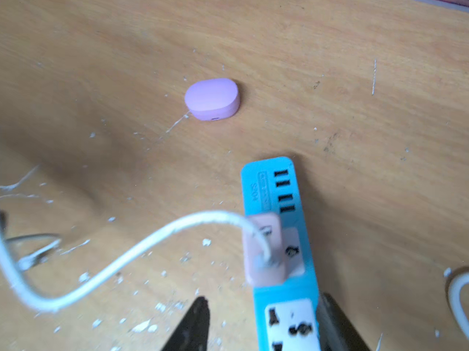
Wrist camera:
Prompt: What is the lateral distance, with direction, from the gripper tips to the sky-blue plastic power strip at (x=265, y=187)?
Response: right 0.6 centimetres

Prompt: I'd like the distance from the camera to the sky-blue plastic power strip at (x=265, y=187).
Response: 21.1 centimetres

